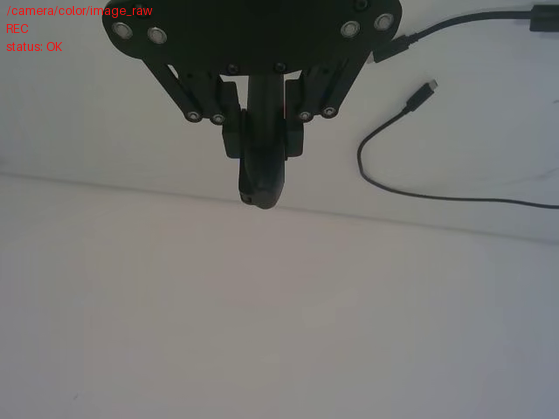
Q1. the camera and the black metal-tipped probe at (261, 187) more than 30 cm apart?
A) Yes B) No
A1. B)

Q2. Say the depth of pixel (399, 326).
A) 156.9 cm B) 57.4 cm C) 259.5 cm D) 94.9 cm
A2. B)

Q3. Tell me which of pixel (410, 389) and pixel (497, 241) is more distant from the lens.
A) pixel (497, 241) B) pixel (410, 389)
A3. A)

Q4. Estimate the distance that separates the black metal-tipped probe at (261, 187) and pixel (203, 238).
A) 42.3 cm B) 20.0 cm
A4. A)

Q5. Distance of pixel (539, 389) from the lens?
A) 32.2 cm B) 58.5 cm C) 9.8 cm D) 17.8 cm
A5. B)

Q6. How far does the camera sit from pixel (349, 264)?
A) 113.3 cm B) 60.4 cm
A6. B)

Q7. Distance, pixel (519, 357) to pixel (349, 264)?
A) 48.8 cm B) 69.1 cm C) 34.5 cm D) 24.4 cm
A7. C)

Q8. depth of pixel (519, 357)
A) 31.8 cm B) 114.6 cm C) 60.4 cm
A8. C)

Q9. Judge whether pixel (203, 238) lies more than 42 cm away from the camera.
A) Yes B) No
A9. A)

